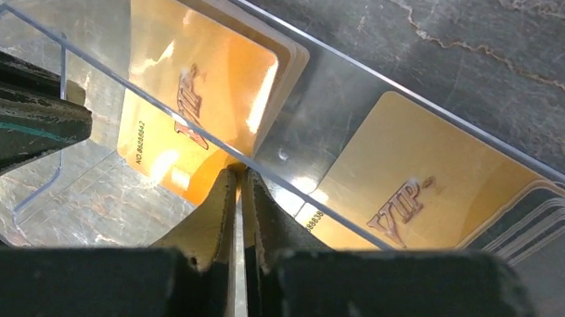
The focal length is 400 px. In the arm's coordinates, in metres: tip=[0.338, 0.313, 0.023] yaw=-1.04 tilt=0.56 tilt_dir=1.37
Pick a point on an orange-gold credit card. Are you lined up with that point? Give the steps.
Orange-gold credit card: pixel (418, 183)
Where the gripper would land: (255, 157)
Gap right in the image ≈ 0.059 m
Gap up in the image ≈ 0.010 m, after correcting for the viewing angle (in raw pixels, the point is below the landing spot)
Image right, in the arm's axes = (cos(yaw), sin(yaw)) = (cos(-1.04), sin(-1.04)) = (0.506, -0.862)
Image up, in the arm's axes = (-sin(yaw), cos(yaw)) = (0.862, 0.506)
Move = gap right · image right + gap up · image up = 0.059 · (0.506, -0.862) + 0.010 · (0.862, 0.506) = (0.038, -0.046) m
Target = tip + move = (0.338, 0.313) + (0.038, -0.046) = (0.376, 0.267) m
Distance to move = √(0.038² + (-0.046)²) = 0.060 m
Lined up (within 0.02 m)? 0.060 ≥ 0.02, so no
